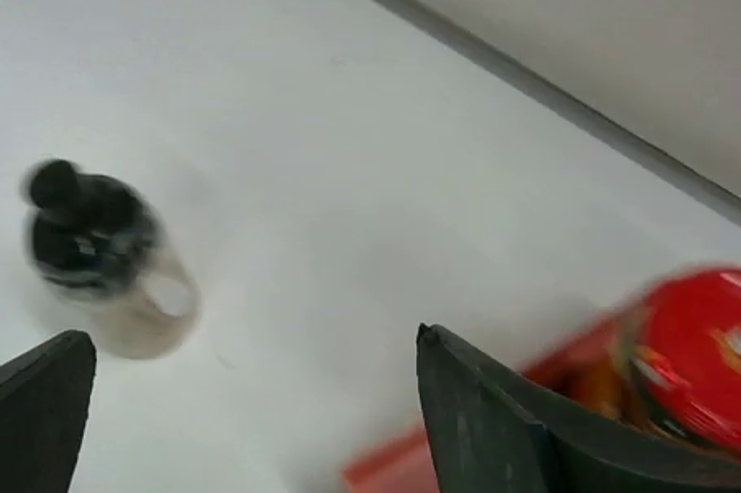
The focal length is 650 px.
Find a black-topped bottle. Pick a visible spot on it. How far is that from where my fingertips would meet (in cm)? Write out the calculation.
Where the fingertips would meet: at (254, 342), depth ≈ 14.9 cm
Black-topped bottle: at (100, 246), depth ≈ 28.5 cm
Forward = object depth - fingertip depth = 28.5 - 14.9 = 13.6 cm
Right of the fingertips ≈ -7.2 cm
Down from the fingertips ≈ -2.5 cm
Straight-line distance = √(forward² + right² + down²) = √(13.6² + (-7.2)² + (-2.5)²) = 15.6 cm
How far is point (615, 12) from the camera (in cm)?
38.4
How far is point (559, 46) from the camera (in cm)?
42.8
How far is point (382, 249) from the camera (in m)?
0.394
